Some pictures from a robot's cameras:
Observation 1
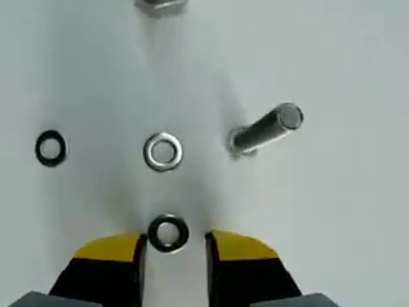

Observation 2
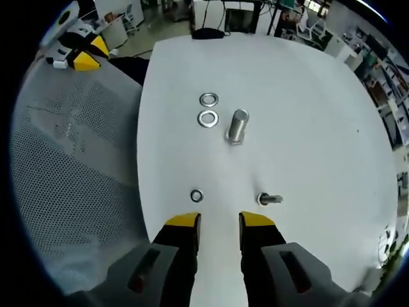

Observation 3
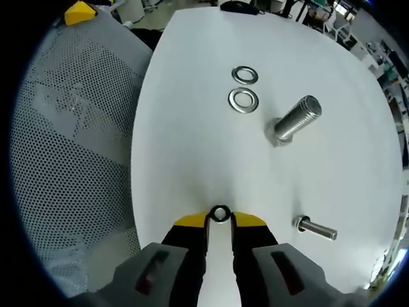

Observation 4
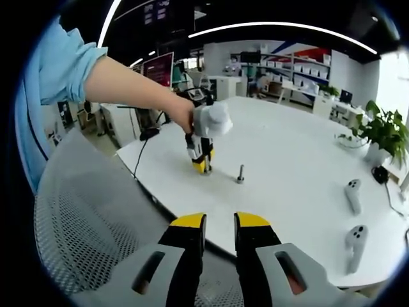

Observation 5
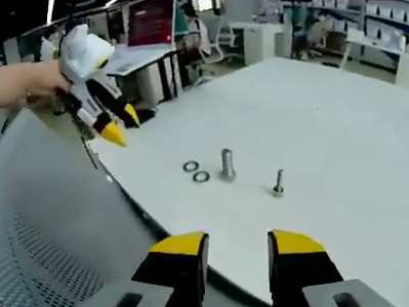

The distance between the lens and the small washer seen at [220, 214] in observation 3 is 12 cm.
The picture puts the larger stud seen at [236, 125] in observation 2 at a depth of 17 cm.
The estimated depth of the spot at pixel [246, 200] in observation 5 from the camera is 39 cm.
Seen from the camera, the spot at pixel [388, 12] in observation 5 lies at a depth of 271 cm.
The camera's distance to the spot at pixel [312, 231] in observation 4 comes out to 22 cm.
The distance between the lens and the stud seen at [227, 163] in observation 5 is 41 cm.
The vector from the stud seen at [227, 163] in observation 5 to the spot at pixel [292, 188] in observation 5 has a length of 13 cm.
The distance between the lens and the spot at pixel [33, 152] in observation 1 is 13 cm.
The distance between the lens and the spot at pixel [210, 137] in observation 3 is 14 cm.
